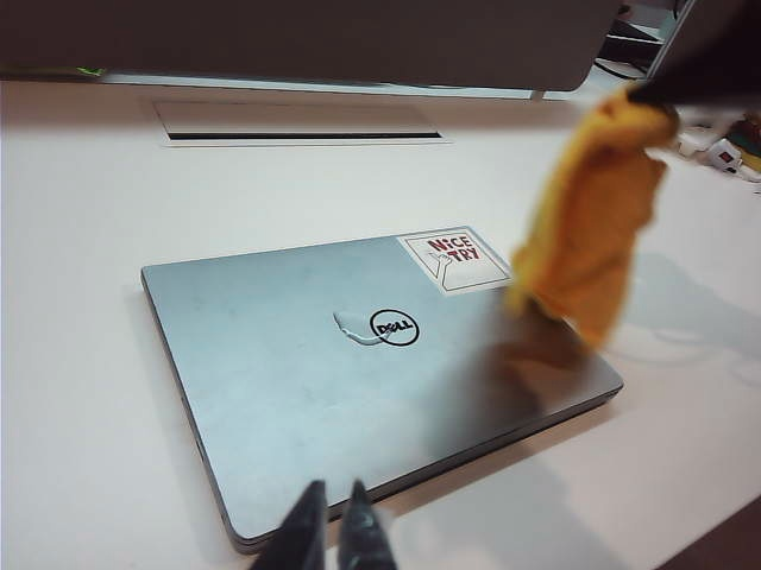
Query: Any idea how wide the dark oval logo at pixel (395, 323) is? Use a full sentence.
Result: The true width of the dark oval logo at pixel (395, 323) is 0.039 m.
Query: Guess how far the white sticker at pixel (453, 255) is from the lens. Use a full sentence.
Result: The distance from the camera to the white sticker at pixel (453, 255) comes out to 0.520 m.
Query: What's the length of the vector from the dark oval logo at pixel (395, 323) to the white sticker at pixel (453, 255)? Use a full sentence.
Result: The distance separating the dark oval logo at pixel (395, 323) and the white sticker at pixel (453, 255) is roughly 0.125 m.
